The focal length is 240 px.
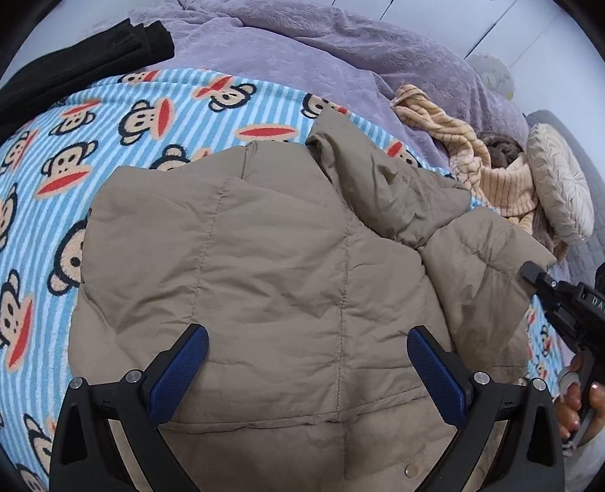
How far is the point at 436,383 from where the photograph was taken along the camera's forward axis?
0.233ft

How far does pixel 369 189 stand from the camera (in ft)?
0.693

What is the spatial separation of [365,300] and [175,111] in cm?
28.9

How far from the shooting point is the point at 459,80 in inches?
17.22

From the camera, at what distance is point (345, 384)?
13.9 cm

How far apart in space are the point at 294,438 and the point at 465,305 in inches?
7.74

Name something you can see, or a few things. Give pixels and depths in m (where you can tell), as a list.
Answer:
- striped beige garment (496, 179): 0.401 m
- round cushion (562, 187)
- monkey-print blanket (111, 122)
- purple duvet (342, 52)
- tan puffer jacket (273, 264): 0.151 m
- black garment (73, 60)

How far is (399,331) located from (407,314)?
0.059 feet

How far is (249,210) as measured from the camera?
0.517 ft

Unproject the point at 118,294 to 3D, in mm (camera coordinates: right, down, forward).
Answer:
(-116, 28, 114)

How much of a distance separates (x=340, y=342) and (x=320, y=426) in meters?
0.065

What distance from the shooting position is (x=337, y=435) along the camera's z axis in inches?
5.11

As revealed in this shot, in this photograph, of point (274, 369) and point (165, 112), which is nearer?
point (274, 369)

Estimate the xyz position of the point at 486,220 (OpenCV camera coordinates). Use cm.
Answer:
(21.7, -3.3, 22.0)

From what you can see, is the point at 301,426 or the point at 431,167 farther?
the point at 431,167

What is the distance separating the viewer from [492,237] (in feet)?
0.655

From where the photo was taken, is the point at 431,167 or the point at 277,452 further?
the point at 431,167

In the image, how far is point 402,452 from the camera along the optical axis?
127mm
